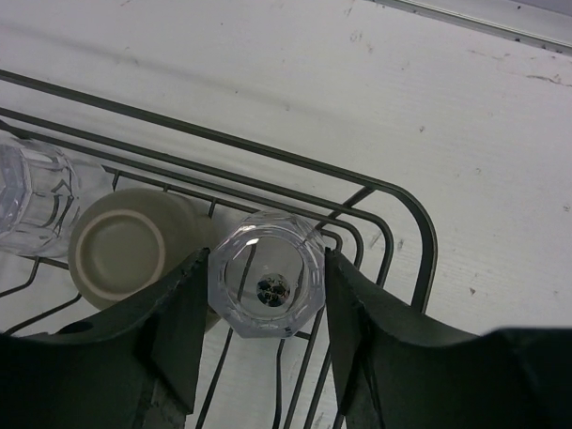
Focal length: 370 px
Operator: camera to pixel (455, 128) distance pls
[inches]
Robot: About 9.2 inches
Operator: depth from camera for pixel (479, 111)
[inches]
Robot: About 9.3 inches
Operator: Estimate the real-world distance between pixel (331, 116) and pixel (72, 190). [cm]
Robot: About 15.5 centimeters
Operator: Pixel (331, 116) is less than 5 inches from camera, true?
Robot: No
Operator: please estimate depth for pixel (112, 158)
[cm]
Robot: About 23.6 centimeters
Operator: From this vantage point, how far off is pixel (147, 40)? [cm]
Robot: About 24.1 centimeters
